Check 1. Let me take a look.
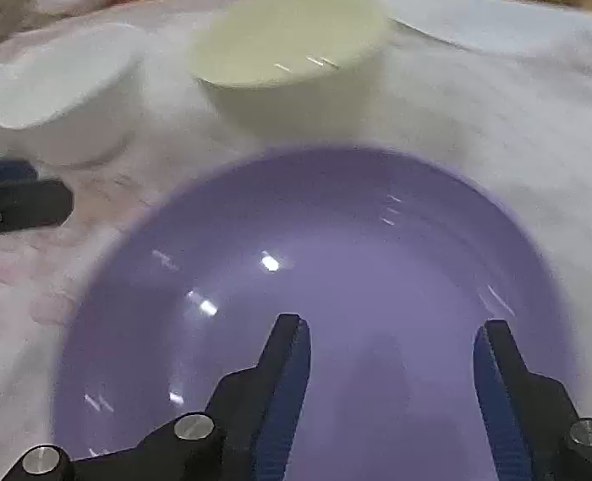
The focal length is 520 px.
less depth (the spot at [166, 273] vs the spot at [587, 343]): spot at [587, 343]
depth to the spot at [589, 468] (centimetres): 6.4
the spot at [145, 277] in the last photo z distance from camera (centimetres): 23.3
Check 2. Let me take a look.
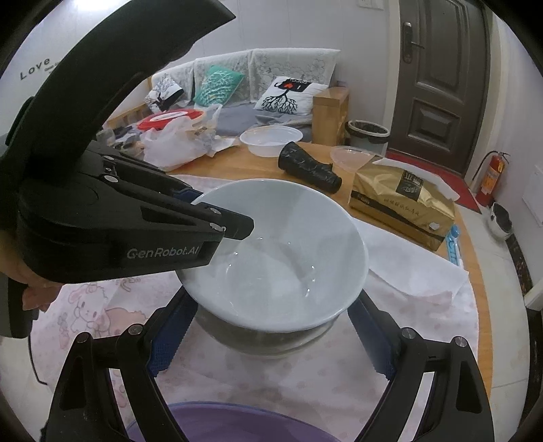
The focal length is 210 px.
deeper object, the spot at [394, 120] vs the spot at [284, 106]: spot at [394, 120]
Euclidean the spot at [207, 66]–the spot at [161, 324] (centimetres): 194.1
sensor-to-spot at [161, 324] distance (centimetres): 7.4
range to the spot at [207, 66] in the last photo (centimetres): 129.7
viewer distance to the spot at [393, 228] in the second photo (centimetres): 26.3
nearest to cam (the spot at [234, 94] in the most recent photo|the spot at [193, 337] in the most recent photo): spot at [193, 337] in the most recent photo
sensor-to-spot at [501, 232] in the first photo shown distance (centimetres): 18.9
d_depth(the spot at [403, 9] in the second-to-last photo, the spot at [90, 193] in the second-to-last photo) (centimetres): 4.9
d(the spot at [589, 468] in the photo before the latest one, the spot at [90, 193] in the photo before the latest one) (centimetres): 32.4
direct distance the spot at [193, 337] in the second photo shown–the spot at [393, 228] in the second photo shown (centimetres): 28.8
